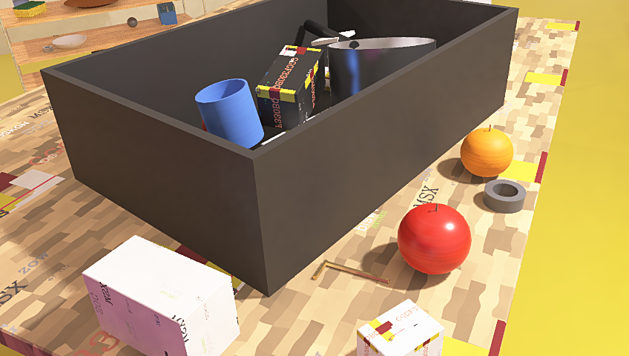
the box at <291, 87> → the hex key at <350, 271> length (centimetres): 29.8
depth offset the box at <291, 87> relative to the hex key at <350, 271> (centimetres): 17.1
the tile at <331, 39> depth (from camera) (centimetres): 94.1
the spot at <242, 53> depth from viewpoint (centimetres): 95.7
